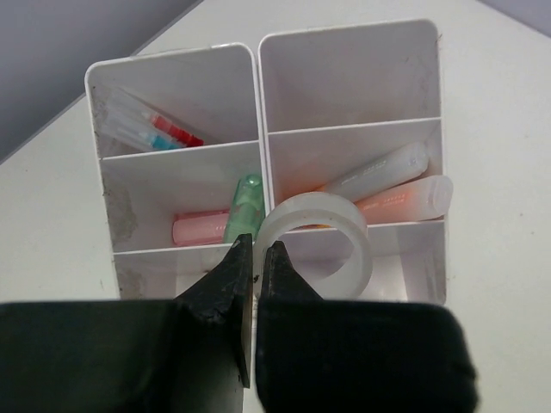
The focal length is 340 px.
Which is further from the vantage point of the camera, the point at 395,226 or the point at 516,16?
the point at 516,16

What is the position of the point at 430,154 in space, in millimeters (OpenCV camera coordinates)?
(86, -31, 186)

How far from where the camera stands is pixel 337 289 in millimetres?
167

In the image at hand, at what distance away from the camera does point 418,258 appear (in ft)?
0.734

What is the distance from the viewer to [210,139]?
249mm

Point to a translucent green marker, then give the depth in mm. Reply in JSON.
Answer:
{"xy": [245, 206], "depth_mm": 224}

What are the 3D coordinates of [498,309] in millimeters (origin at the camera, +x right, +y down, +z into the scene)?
(164, 73, 245)

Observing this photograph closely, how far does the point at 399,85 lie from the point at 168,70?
0.451 ft

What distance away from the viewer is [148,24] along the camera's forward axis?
0.406 metres

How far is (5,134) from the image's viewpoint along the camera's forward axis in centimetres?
36.2

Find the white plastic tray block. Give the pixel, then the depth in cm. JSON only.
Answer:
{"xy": [362, 77], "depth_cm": 20.6}

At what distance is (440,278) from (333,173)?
0.090 metres

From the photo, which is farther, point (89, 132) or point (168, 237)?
point (89, 132)

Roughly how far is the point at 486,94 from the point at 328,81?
18.9cm

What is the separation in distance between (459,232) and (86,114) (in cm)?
36.7

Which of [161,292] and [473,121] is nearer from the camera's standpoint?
[161,292]

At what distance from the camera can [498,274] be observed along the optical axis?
0.254 meters

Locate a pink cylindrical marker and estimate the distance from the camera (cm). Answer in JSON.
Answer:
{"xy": [198, 227], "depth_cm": 27.4}

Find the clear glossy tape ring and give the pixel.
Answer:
(358,259)

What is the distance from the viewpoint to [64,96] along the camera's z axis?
0.384m

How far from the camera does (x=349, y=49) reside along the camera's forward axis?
0.186m
